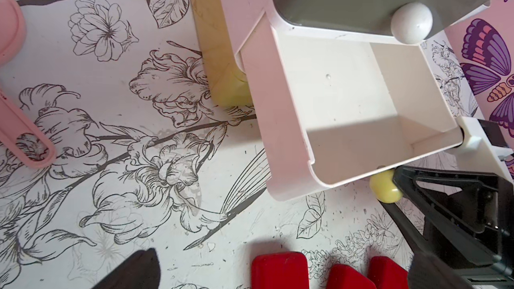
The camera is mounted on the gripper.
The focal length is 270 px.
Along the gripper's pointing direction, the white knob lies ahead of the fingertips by 143 millimetres.
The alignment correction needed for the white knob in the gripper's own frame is 92 millimetres to the right and 57 millimetres up.
